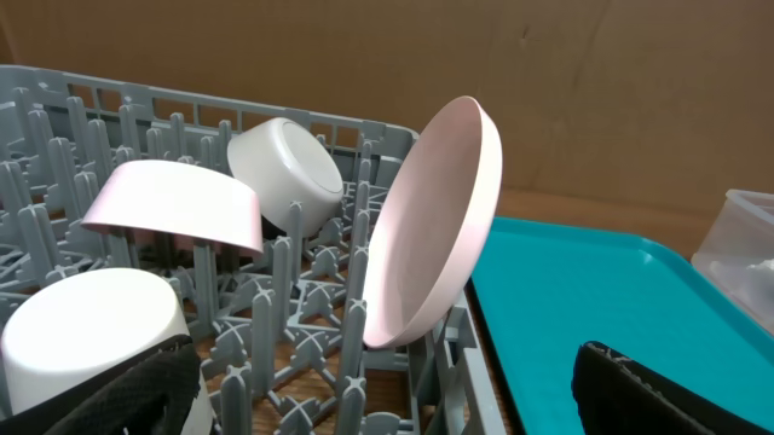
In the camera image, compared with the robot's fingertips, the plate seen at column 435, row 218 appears higher.
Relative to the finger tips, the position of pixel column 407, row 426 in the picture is lower.
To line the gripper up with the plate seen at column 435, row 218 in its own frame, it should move 3.6 cm to the right and 5.6 cm down.
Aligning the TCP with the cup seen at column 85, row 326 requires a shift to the left.
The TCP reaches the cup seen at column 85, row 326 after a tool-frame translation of 11.6 cm to the left, 3.1 cm down and 4.5 cm forward.
